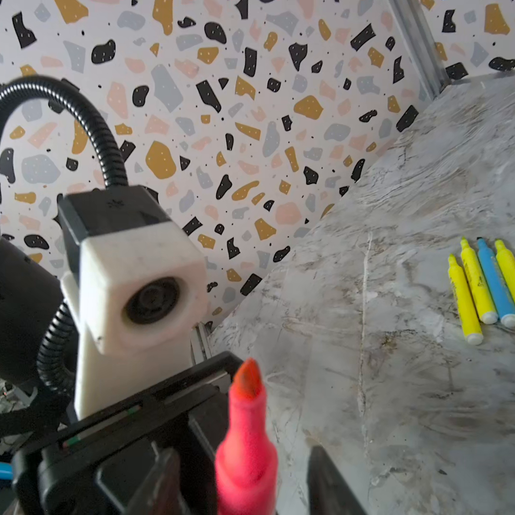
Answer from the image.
Assess: does a 30 cm forward motion of the gripper leave the fingertips short of the blue pen located at x=503, y=300?
[A] Yes [B] No
=> [B]
Based on the image, should the gripper go left or right to retreat from the blue pen located at x=503, y=300?
[A] left [B] right
=> [A]
